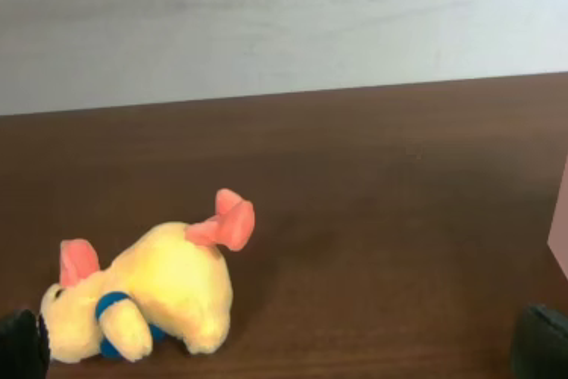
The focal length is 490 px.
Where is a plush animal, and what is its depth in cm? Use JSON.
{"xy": [161, 294], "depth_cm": 28.3}
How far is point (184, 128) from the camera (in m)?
0.568
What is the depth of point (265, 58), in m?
0.602
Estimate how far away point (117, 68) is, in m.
0.616
